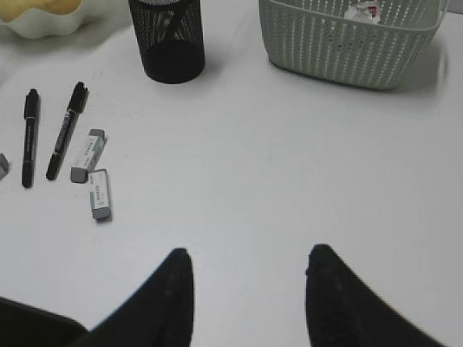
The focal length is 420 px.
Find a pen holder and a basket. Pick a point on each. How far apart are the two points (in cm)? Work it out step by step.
Pen holder: at (169, 29), depth ≈ 45.6 cm
Basket: at (309, 39), depth ≈ 46.7 cm
Gap in the image plane ≈ 15.1 cm
Depth gap = 46.7 − 45.6 = 1.1 cm
Total distance = √(gap in the image plane² + depth gap²) = √(15.1² + 1.1²) = 15.1 cm
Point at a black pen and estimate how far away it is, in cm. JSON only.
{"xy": [76, 104], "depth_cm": 46.7}
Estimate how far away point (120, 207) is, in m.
0.397
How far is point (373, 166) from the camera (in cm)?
43.1
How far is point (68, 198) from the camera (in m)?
0.403
